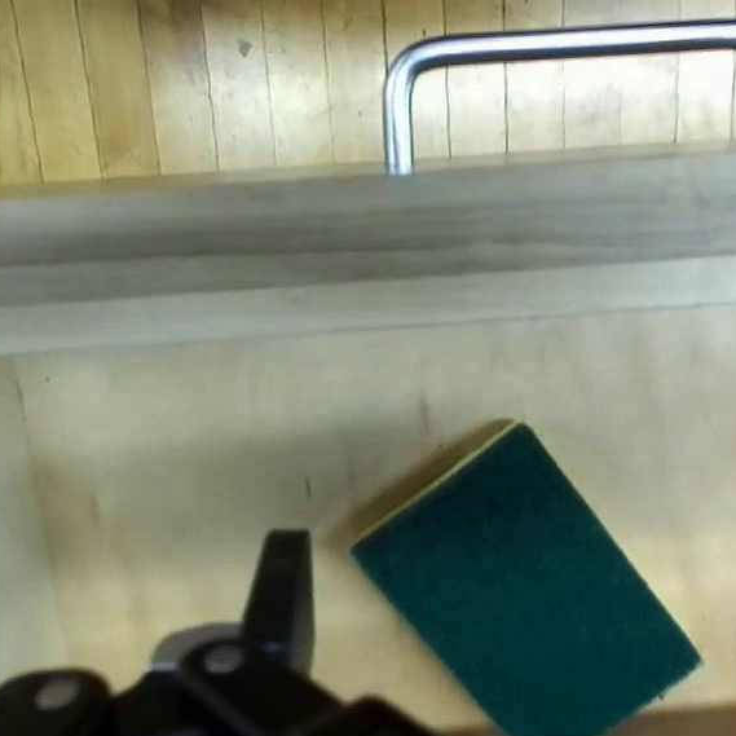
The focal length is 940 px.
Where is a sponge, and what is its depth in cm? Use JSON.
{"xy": [528, 596], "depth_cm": 30.3}
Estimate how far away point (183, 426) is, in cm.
30.1
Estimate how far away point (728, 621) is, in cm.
33.5
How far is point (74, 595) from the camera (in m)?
0.316
